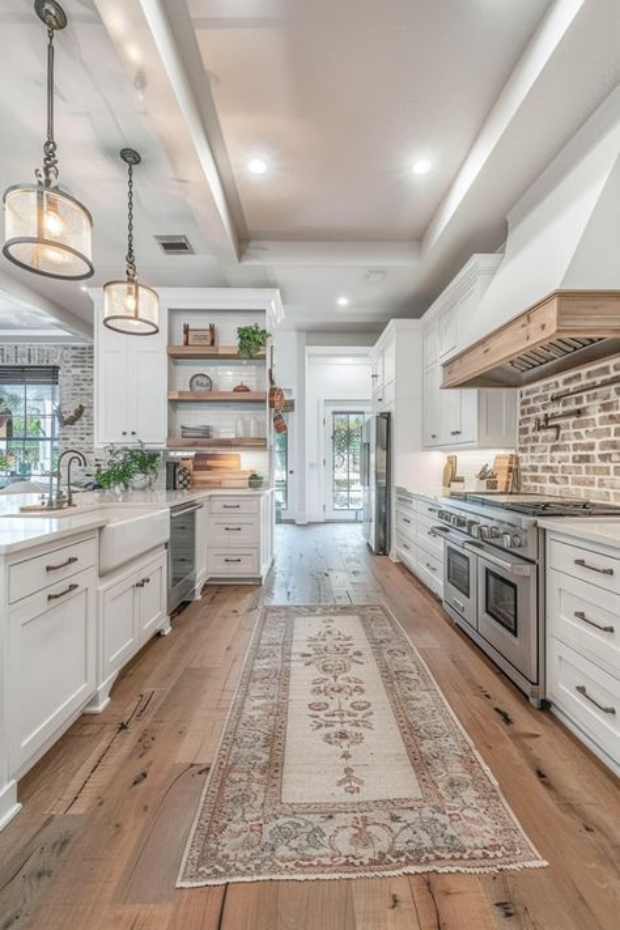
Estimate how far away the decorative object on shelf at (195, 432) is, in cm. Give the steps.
Edges: (180, 432), (210, 432)
Real span: about 31.5 cm
Apparent span = 210 - 180 = 30 px
Focal length: about 440 px
Distance from the camera = focal length * real span / apparent span = 440 * 31.5 / 30 = 462.0 cm
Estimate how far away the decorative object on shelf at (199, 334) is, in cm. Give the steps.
Edges: (182, 335), (215, 335)
Real span: about 33.5 cm
Apparent span = 215 - 182 = 33 px
Distance from the camera = focal length * real span / apparent span = 440 * 33.5 / 33 = 446.7 cm
